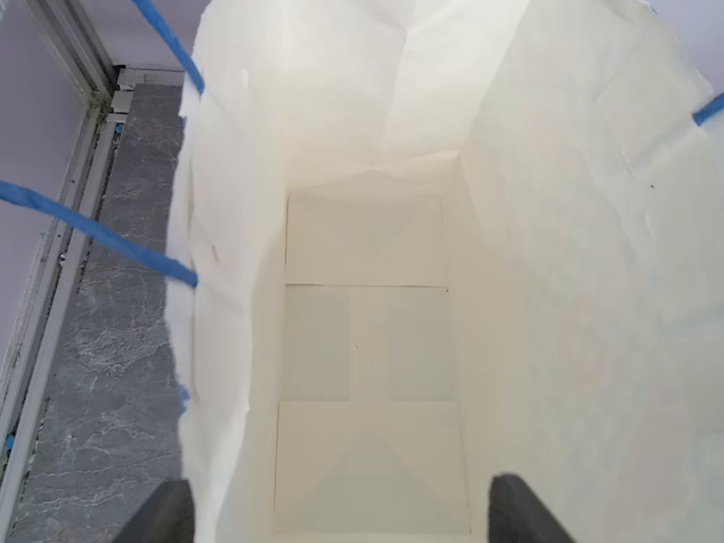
distance from fingertips to the bag seen at (439, 287) (cm): 29.9
